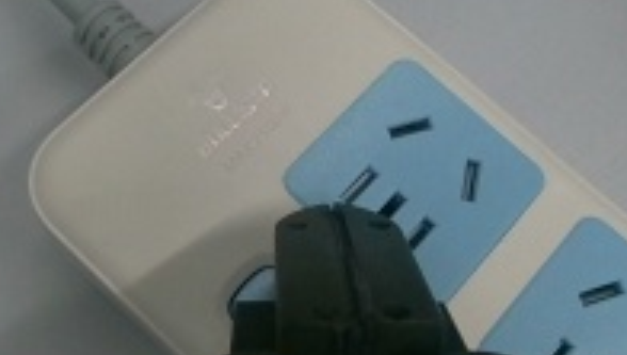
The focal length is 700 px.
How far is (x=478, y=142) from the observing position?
124 millimetres

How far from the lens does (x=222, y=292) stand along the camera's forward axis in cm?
11.0

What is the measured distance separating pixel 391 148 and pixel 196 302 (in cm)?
4.2

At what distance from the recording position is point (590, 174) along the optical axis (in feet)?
0.519

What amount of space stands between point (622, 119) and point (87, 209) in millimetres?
121

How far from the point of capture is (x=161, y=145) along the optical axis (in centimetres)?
11.6

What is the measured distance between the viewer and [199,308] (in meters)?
0.109

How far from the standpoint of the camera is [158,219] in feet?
0.367

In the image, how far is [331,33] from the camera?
0.417ft

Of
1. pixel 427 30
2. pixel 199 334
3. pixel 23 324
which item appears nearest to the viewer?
pixel 199 334

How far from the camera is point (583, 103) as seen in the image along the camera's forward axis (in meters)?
0.164

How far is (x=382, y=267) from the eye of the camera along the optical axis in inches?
3.36

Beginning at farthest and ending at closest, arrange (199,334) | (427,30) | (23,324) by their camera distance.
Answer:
(427,30)
(23,324)
(199,334)

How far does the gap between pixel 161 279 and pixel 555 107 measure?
0.101 m

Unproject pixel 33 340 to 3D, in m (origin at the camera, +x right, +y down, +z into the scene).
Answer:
(-0.054, 0.032, 0.129)

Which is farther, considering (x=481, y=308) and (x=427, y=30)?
(x=427, y=30)

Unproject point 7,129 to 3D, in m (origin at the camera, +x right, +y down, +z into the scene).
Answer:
(-0.064, -0.010, 0.143)

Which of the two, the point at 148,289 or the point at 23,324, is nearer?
the point at 148,289

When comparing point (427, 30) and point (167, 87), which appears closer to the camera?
point (167, 87)

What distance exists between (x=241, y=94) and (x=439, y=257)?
0.143 ft

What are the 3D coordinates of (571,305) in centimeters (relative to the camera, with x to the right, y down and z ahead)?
(4.2, 2.1, 11.7)

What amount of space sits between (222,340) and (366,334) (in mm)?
38
